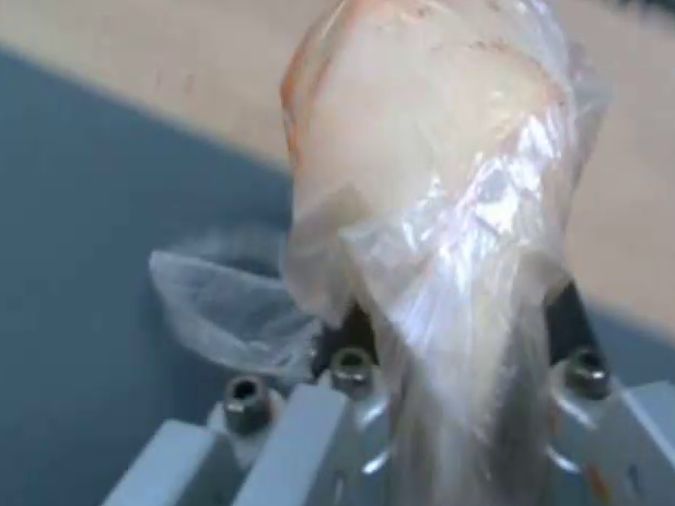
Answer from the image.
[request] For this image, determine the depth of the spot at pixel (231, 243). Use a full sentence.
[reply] The spot at pixel (231, 243) sits 194 millimeters from the camera.
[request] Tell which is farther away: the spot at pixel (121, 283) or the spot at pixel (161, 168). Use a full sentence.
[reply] In this photo, of the spot at pixel (121, 283) and the spot at pixel (161, 168), the more distant one is the spot at pixel (161, 168).
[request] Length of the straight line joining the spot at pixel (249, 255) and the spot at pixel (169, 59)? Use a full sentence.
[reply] The direct distance between the spot at pixel (249, 255) and the spot at pixel (169, 59) works out to 94 millimeters.
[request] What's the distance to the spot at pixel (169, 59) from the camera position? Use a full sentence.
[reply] Seen from the camera, the spot at pixel (169, 59) lies at a depth of 245 millimeters.
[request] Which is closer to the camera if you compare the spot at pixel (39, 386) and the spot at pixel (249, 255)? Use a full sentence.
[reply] Between the spot at pixel (39, 386) and the spot at pixel (249, 255), the one more in the foreground is the spot at pixel (39, 386).
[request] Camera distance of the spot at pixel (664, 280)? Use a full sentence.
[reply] Looking through the camera, the spot at pixel (664, 280) is about 211 millimeters away.
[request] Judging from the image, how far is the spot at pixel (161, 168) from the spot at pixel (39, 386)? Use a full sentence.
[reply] The distance of the spot at pixel (161, 168) from the spot at pixel (39, 386) is about 74 millimeters.
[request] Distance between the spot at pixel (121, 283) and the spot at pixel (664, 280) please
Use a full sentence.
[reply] Measured in 3D, the distance from the spot at pixel (121, 283) to the spot at pixel (664, 280) is 209 millimeters.
